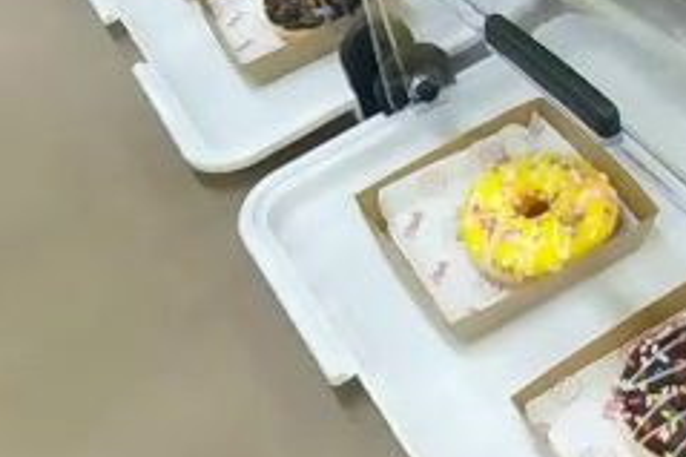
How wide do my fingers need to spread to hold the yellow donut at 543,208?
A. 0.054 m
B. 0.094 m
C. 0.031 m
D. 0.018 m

B

